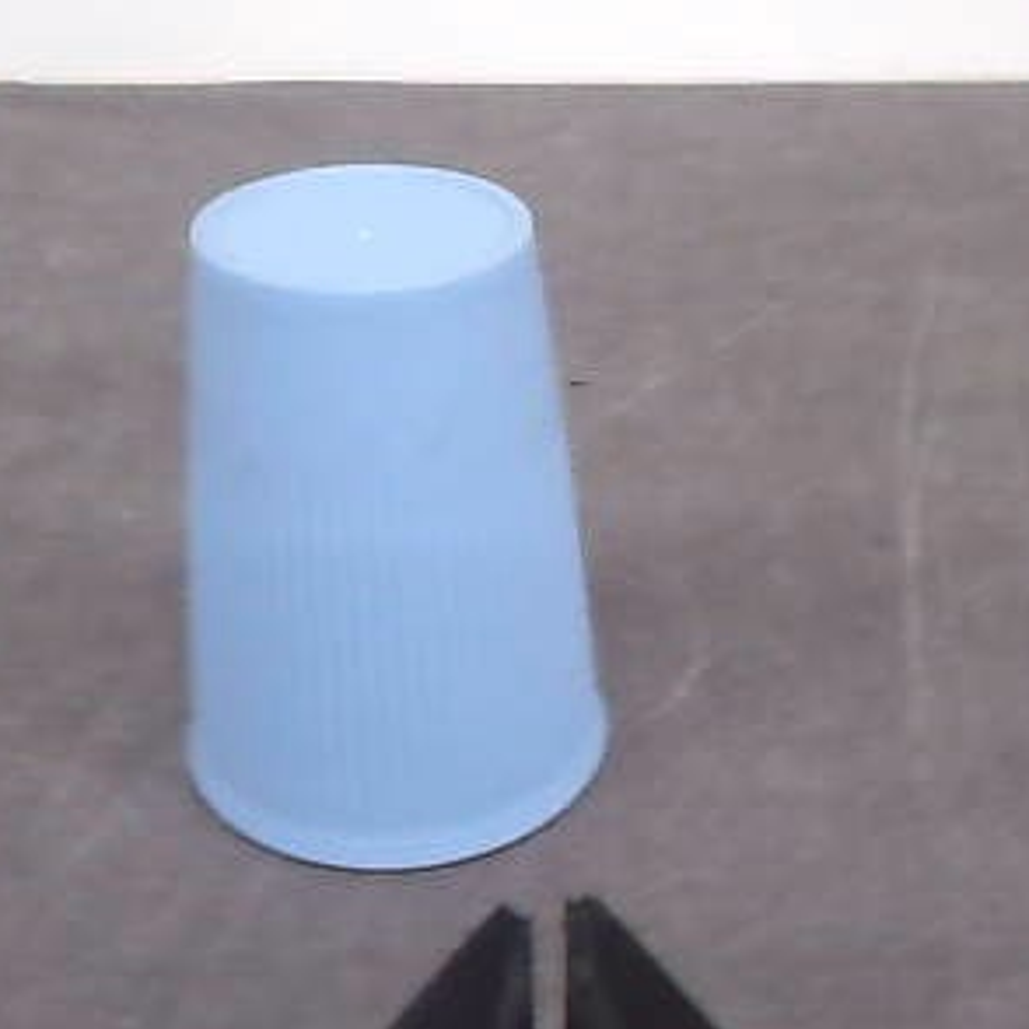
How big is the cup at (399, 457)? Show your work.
Actual span: about 12.4 cm
Endpoints: (399, 166), (399, 866)
Span in the image = 866 - 166 = 700 px
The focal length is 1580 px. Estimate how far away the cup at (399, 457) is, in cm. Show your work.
Depth = focal length * actual span / span in the image = 1580 * 12.4 / 700 = 28.0 cm
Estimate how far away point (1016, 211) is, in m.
0.56
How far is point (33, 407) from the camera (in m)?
0.44
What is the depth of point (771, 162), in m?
0.60
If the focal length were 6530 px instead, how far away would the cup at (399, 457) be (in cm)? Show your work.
Depth = focal length * actual span / span in the image = 6530 * 12.4 / 700 = 115.7 cm
